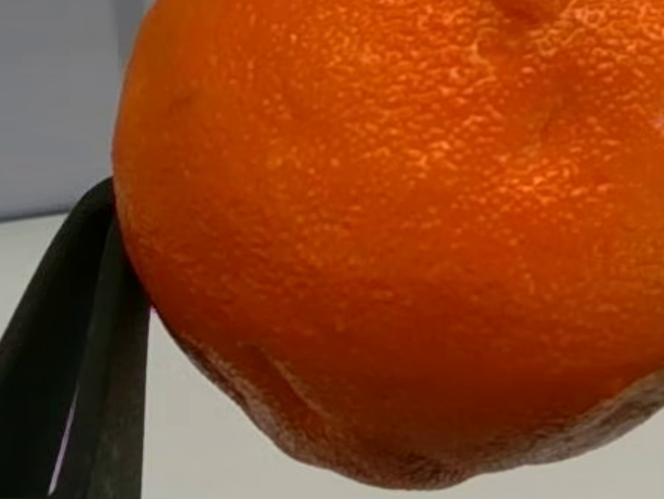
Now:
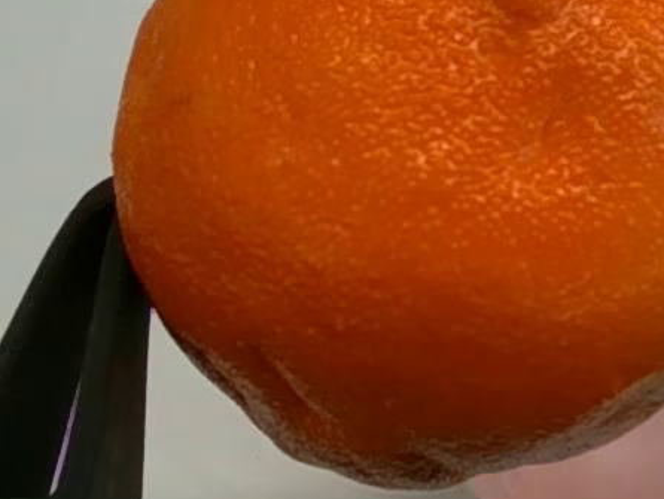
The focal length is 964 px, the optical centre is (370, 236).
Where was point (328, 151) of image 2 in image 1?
moved
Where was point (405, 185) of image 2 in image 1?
moved
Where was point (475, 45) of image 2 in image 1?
moved
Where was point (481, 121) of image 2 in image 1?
moved
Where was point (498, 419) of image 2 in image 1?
on the gripper
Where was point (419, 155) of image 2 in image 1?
moved
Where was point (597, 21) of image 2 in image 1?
moved
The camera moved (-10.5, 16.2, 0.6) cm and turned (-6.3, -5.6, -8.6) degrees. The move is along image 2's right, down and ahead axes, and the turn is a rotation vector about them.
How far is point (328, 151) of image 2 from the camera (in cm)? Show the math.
In image 1: it moved, so can't triangulate
Depth by eye ≈ 7.9 cm
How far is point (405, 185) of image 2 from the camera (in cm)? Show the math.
In image 1: it moved, so can't triangulate
Depth by eye ≈ 7.8 cm
